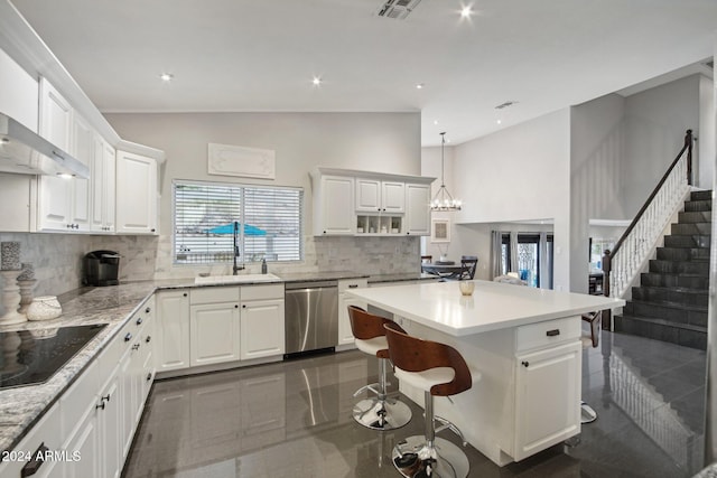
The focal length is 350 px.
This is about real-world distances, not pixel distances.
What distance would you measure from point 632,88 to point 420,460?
325 inches

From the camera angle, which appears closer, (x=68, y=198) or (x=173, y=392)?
(x=68, y=198)

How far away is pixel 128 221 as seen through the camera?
3428mm

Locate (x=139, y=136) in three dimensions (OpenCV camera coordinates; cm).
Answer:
(-249, -117, 397)

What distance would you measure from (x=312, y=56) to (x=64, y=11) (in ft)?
5.89

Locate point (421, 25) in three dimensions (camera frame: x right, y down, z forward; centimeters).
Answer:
(54, -183, 300)

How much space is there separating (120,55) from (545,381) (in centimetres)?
395

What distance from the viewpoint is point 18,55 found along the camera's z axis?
69.1 inches

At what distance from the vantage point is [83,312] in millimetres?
2246

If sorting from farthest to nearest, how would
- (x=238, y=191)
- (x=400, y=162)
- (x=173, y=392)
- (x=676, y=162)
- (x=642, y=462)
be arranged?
1. (x=676, y=162)
2. (x=400, y=162)
3. (x=238, y=191)
4. (x=173, y=392)
5. (x=642, y=462)

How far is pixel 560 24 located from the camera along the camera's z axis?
10.7 ft

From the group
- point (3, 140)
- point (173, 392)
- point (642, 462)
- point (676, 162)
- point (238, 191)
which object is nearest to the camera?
point (3, 140)

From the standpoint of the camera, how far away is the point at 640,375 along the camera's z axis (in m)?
3.57

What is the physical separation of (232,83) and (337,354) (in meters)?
3.24

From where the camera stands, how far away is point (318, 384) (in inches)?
132

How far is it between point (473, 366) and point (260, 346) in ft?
7.96

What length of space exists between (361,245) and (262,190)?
1.57 m

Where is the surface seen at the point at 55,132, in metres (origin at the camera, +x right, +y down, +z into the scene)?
(-1.83, -0.64, 2.11)

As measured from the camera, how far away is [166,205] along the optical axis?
13.3ft

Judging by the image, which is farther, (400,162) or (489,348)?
(400,162)

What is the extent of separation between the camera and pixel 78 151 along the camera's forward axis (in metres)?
2.49

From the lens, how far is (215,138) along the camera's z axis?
4305 millimetres

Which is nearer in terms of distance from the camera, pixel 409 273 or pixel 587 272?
pixel 409 273
